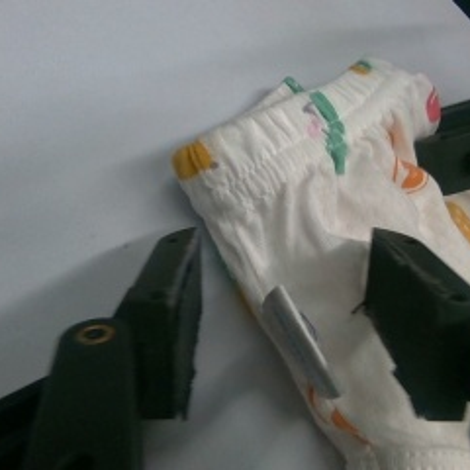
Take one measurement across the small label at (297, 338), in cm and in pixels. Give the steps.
Physical size ≈ 2.4 cm
Edge pixels: (267, 298), (339, 395)
Size in pixels = √((339 - 267)² + (395 - 298)²) = 121 px
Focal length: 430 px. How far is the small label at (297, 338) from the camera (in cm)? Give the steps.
Depth = focal length · physical size / size in pixels = 430 · 2.4 / 121 = 8.5 cm
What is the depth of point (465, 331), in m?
0.068
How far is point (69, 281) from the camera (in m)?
0.100
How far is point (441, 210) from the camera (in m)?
0.146
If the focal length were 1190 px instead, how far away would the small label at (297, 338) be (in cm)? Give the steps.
Depth = focal length · physical size / size in pixels = 1190 · 2.4 / 121 = 23.6 cm
